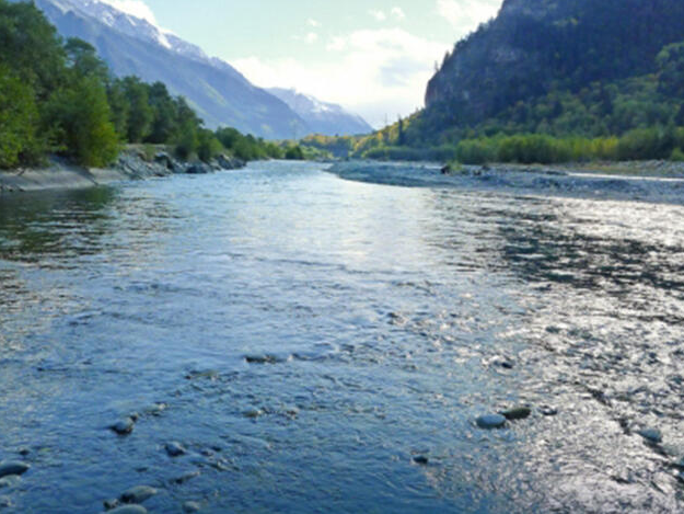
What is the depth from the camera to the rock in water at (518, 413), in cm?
656.2
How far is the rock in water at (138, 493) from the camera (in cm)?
479.3
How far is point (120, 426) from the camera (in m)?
6.016
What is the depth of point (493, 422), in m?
6.367
